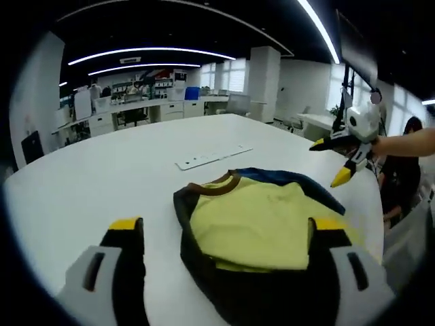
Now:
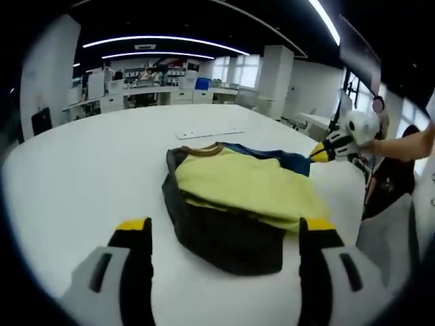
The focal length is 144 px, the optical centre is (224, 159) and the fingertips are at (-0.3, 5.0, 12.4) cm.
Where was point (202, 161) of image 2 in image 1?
[219, 203]
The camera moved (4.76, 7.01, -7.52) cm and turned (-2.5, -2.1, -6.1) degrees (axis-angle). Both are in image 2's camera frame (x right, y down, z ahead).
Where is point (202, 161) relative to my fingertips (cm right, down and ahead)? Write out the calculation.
Same point in image 1: (219, 203)
Lens distortion: small
Corrected for the turn = (219, 203) rotated by (2.5, 2.1, 6.1) degrees = (220, 196)
Disparity in y = 196 - 161 = 35 px
Pixels from centre = 196 - 159 = 37 px
Depth = (focal length × move down - pixels from centre × move ahead) / disparity = (144 × 7.01 - 37 × (-7.52)) / 35 = (1009.44 - (-278.24)) / 35 = 1287.68 / 35 = 36.8 cm
Right of the camera ≈ -5.7 cm
Down from the camera ≈ 0.7 cm
Offset = (right, down, depth) - fingertips = (-5.7, 0.7, 36.8) - (-0.3, 5.0, 12.4) = (-5.4, -4.3, 24.4) cm
Between the fingers? no
